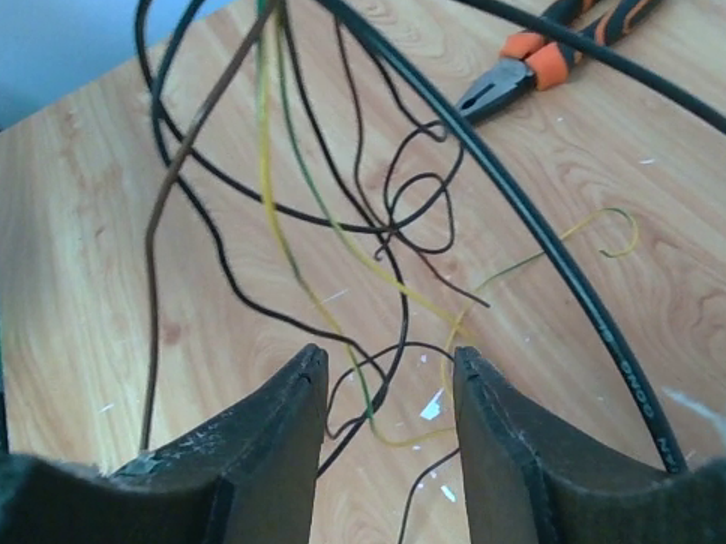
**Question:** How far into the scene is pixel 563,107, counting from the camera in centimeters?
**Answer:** Pixel 563,107 sits about 37.6 cm away.

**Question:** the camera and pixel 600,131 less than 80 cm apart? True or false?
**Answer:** true

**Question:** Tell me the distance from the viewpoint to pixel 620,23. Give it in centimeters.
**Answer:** About 37.9 cm.

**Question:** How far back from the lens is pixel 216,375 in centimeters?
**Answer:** Around 34.0 cm.

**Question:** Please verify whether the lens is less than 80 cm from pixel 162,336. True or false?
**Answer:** true

